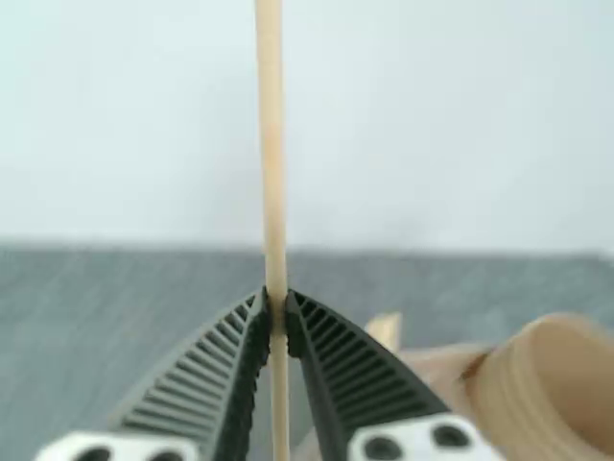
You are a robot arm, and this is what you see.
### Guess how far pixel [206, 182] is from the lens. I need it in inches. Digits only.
15.8

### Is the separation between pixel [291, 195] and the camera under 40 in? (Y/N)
Y

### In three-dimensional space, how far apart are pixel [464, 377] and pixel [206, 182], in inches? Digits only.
10.6

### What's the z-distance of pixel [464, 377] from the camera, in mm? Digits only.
248

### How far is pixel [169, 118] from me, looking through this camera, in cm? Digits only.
34.6

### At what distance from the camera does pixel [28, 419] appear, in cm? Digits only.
30.2

